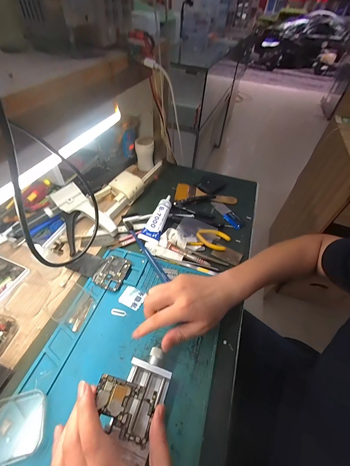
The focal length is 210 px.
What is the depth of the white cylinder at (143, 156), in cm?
63.1
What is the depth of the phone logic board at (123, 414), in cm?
23.1
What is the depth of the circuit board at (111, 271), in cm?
40.6
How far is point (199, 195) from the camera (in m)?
0.560
